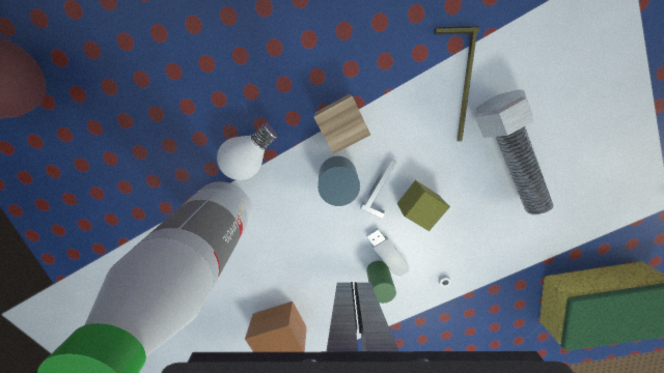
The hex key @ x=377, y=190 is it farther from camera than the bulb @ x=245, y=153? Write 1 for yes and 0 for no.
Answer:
1
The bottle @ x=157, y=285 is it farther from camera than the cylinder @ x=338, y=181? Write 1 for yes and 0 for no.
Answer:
0
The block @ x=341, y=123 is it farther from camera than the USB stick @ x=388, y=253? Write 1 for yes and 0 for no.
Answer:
0
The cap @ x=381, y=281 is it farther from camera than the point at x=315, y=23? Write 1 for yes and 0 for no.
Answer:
1
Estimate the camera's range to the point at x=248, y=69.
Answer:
approximately 20.5 cm
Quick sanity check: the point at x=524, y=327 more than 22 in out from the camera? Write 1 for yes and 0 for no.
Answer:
0
